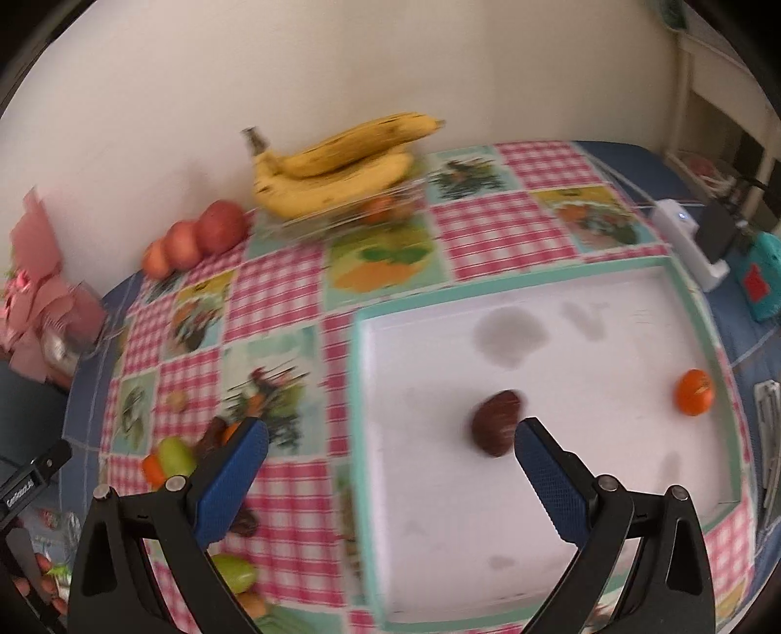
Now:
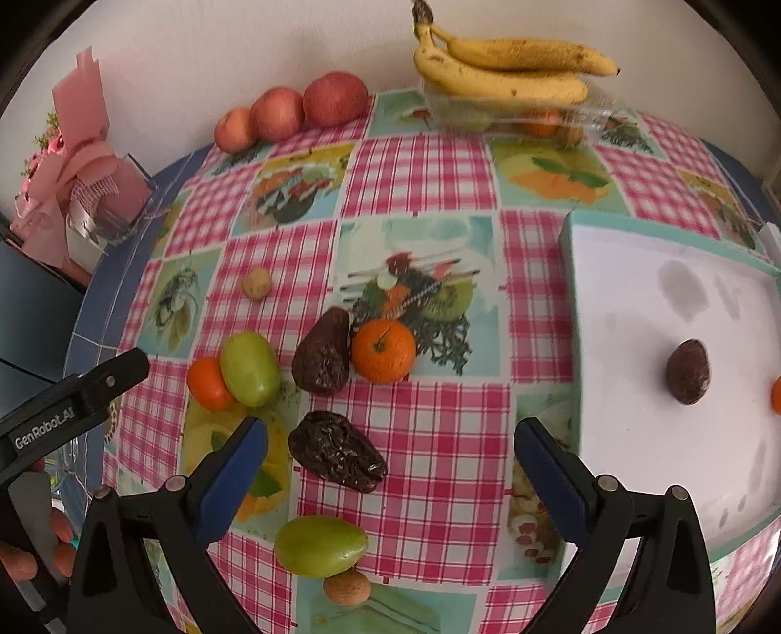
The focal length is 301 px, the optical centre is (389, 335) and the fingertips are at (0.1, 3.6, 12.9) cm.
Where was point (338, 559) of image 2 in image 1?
[235, 581]
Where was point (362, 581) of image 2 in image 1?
[257, 600]
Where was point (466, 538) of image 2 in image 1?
[319, 570]
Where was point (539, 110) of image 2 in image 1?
[365, 202]
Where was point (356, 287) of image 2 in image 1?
[233, 398]
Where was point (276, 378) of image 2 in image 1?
[192, 467]
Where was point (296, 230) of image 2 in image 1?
[197, 356]
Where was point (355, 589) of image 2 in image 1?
[253, 604]
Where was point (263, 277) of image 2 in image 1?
[180, 395]
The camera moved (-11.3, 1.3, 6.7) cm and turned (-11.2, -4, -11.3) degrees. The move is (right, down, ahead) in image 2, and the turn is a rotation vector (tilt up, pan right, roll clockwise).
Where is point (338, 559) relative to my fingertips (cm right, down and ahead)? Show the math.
Same point in image 1: (235, 581)
Lens distortion: too large to triangulate
Estimated depth ≈ 12.1 cm
Right of the camera ≈ -2.6 cm
Down from the camera ≈ 11.5 cm
Offset = (right, down, depth) - fingertips = (-2.6, 11.5, 12.1) - (0.1, 3.6, 12.9) = (-2.7, 7.9, -0.8) cm
Would the fingertips close on that exact spot? no
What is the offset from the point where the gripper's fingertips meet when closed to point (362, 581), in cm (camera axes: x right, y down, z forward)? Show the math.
Same point in image 1: (257, 600)
Lens distortion: too large to triangulate
Estimated depth ≈ 12.6 cm
Right of the camera ≈ -1.5 cm
Down from the camera ≈ 13.8 cm
Offset = (right, down, depth) - fingertips = (-1.5, 13.8, 12.6) - (0.1, 3.6, 12.9) = (-1.6, 10.2, -0.3) cm
Would the fingertips close on that exact spot? no
